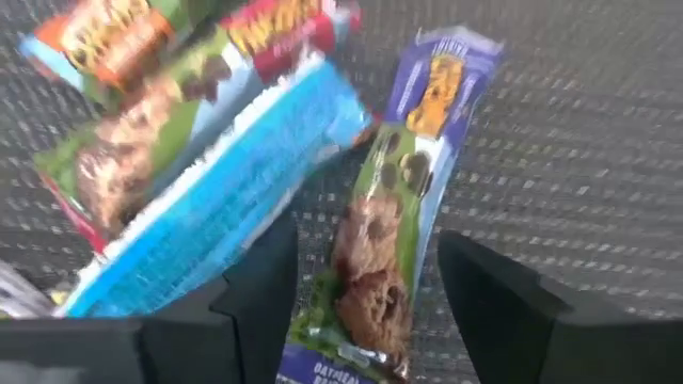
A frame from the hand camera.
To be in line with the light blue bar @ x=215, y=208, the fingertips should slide 1.8 inches to the left.
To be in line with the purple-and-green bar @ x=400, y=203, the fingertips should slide 0.3 inches to the right.
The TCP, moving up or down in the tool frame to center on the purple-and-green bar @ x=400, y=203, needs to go 0.7 inches up.
